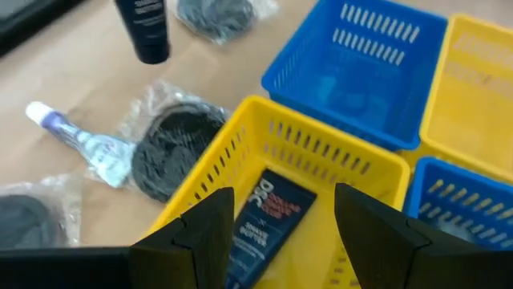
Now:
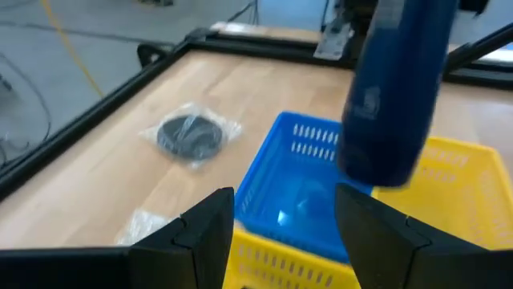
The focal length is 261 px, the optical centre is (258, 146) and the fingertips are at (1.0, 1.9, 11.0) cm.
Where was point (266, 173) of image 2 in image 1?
[303, 56]
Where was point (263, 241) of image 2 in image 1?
[289, 112]
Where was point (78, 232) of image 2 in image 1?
[89, 97]
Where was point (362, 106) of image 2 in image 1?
out of view
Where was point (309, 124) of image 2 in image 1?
[362, 5]
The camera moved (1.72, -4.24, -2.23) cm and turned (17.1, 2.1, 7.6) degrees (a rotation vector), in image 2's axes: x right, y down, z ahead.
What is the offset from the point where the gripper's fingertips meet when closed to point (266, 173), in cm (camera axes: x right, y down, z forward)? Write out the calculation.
In image 1: (303, 56)
Lens distortion: small
Without the rotation = (303, 56) rotated by (-17.1, -2.1, -7.6) degrees = (284, 133)
Disparity in y = 133 - 173 = -40 px
Pixels from centre = 133 - 146 = -13 px
Depth = (focal length * move down - pixels from centre * move ahead) / disparity = (261 * (-4.24) - (-13) * (-2.23)) / (-40) = (-1106.64 - 28.99) / (-40) = -1135.63 / (-40) = 28.4 cm
Right of the camera = (x - centre x) * depth / focal length = (266 - 258) * 28.4 / 261 = 0.9 cm
Down from the camera = (y - centre y) * depth / focal length = (173 - 146) * 28.4 / 261 = 2.9 cm
From the fingertips = (right, down, depth) - fingertips = (0.9, 2.9, 28.4) - (1.0, 1.9, 11.0) = (-0.1, 1.0, 17.4) cm
Would closing now pinch that exact spot? no
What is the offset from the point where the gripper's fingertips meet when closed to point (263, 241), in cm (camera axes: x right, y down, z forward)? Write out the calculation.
In image 1: (289, 112)
Lens distortion: small
Without the rotation = (289, 112) rotated by (-17.1, -2.1, -7.6) degrees = (280, 187)
Disparity in y = 187 - 241 = -54 px
Pixels from centre = 187 - 146 = 41 px
Depth = (focal length * move down - pixels from centre * move ahead) / disparity = (261 * (-4.24) - 41 * (-2.23)) / (-54) = (-1106.64 - (-91.43)) / (-54) = -1015.21 / (-54) = 18.8 cm
Right of the camera = (x - centre x) * depth / focal length = (263 - 258) * 18.8 / 261 = 0.4 cm
Down from the camera = (y - centre y) * depth / focal length = (241 - 146) * 18.8 / 261 = 6.8 cm
From the fingertips = (right, down, depth) - fingertips = (0.4, 6.8, 18.8) - (1.0, 1.9, 11.0) = (-0.6, 4.9, 7.8) cm
Would closing now pinch that exact spot? no
